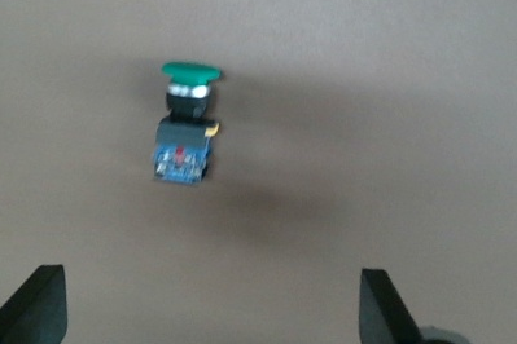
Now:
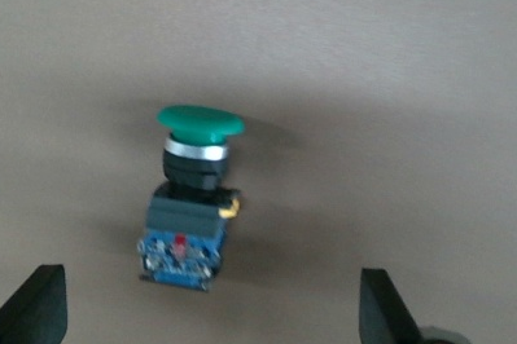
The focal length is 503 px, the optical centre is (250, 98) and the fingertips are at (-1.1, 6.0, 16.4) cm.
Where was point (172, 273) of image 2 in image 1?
[174, 175]
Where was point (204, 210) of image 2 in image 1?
[195, 130]
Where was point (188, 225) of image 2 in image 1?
[184, 140]
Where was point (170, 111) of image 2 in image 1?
[170, 65]
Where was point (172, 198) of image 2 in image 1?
[173, 123]
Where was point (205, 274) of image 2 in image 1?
[196, 175]
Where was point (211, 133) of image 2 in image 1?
[199, 78]
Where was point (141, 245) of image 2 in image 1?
[153, 157]
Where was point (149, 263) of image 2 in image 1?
[159, 168]
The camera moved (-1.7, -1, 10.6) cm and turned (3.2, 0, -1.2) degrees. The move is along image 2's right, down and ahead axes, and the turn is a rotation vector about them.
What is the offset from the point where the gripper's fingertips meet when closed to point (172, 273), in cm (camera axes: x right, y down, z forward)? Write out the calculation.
Same point in image 1: (174, 175)
Lens distortion: small
Corrected for the turn = (174, 175) rotated by (-3.2, 0, 1.2) degrees = (171, 202)
Shift in y = 202 − 273 = -71 px
Pixels from centre = 202 − 98 = 104 px
Depth = (focal length × move down − pixels from centre × move ahead) / shift = (503 × (-1) − 104 × 10.6) / (-71) = (-503 − 1102.4) / (-71) = -1605.4 / (-71) = 22.6 cm
Right of the camera = (x − centre x) × depth / focal length = (172 − 250) × 22.6 / 503 = -3.5 cm
Down from the camera = (y − centre y) × depth / focal length = (273 − 98) × 22.6 / 503 = 7.9 cm
From the fingertips = (right, down, depth) − fingertips = (-3.5, 7.9, 22.6) − (-1.1, 6.0, 16.4) = (-2.4, 1.9, 6.2) cm
Between the fingers? no
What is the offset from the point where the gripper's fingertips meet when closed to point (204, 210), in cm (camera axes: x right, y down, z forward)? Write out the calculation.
Same point in image 1: (195, 130)
Lens distortion: small
Corrected for the turn = (195, 130) rotated by (-3.2, 0, 1.2) degrees = (194, 157)
Shift in y = 157 − 210 = -53 px
Pixels from centre = 157 − 98 = 59 px
Depth = (focal length × move down − pixels from centre × move ahead) / shift = (503 × (-1) − 59 × 10.6) / (-53) = (-503 − 625.4) / (-53) = -1128.4 / (-53) = 21.3 cm
Right of the camera = (x − centre x) × depth / focal length = (204 − 250) × 21.3 / 503 = -1.9 cm
Down from the camera = (y − centre y) × depth / focal length = (210 − 98) × 21.3 / 503 = 4.7 cm
From the fingertips = (right, down, depth) − fingertips = (-1.9, 4.7, 21.3) − (-1.1, 6.0, 16.4) = (-0.8, -1.3, 4.9) cm
Between the fingers? no
